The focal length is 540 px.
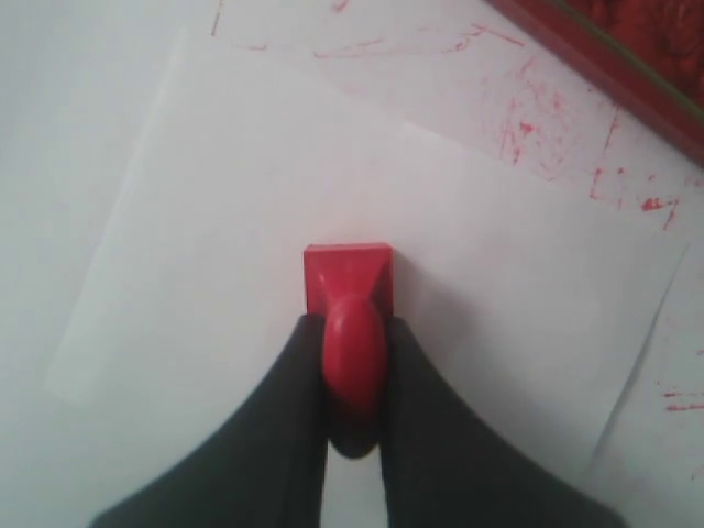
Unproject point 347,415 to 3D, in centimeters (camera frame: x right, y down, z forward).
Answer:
(-0.1, 3.1, 9.6)

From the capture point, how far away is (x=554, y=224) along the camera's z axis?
13.4cm

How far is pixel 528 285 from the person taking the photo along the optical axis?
13.5 cm

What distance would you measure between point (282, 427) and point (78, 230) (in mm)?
85

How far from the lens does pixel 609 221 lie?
13.3 centimetres

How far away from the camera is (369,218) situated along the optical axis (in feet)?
0.452

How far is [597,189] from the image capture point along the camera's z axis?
13.7 centimetres

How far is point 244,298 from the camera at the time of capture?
139 mm

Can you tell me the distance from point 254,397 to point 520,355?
7.4 centimetres

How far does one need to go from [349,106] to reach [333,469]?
9.4cm

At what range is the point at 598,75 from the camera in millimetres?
134

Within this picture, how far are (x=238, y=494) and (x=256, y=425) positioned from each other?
0.059ft

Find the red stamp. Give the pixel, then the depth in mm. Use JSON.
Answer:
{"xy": [349, 276], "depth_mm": 111}

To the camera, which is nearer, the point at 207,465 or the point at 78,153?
the point at 207,465

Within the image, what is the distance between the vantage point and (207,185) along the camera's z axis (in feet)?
0.452

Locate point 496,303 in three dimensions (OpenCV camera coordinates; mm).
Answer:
(36, 16, 135)

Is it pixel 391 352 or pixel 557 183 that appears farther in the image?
pixel 557 183

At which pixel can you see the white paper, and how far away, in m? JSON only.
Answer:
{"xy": [254, 187], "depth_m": 0.138}

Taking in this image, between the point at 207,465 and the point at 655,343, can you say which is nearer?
the point at 207,465
